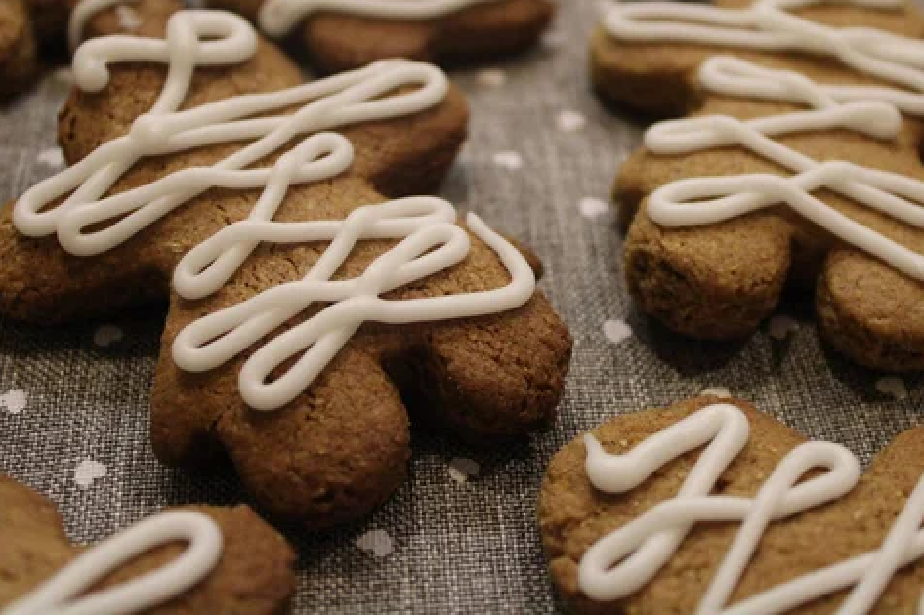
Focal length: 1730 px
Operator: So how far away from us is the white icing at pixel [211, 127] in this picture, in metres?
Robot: 0.229
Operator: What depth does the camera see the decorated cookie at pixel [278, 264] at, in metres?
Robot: 0.216
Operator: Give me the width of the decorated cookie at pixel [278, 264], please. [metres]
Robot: 0.071
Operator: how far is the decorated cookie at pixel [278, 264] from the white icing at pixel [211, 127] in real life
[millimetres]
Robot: 24
